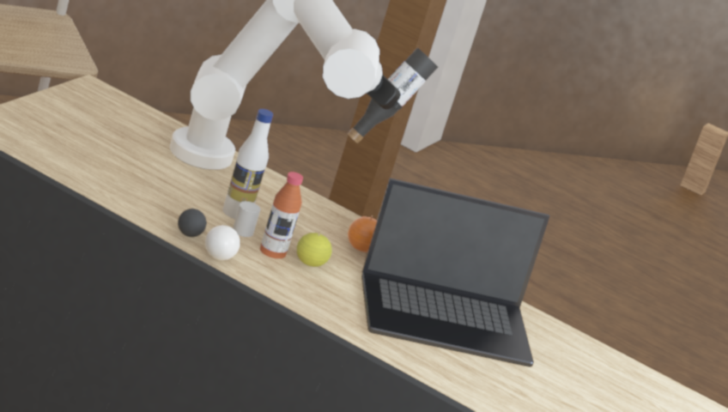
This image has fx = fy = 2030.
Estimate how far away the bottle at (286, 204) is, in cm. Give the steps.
Real size ≈ 17.9 cm
Endpoints: (271, 256), (296, 173)
Size in pixels = √((296 - 271)² + (256 - 173)²) = 87 px
Depth = focal length × real size / size in pixels = 2030 × 17.9 / 87 = 417.7 cm
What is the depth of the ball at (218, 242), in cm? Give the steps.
Real size ≈ 6.4 cm
Endpoints: (205, 242), (239, 242)
Size in pixels = 239 - 205 = 34 px
Depth = focal length × real size / size in pixels = 2030 × 6.4 / 34 = 382.1 cm
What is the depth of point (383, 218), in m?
3.992
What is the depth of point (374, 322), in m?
3.859
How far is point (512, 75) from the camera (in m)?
7.143
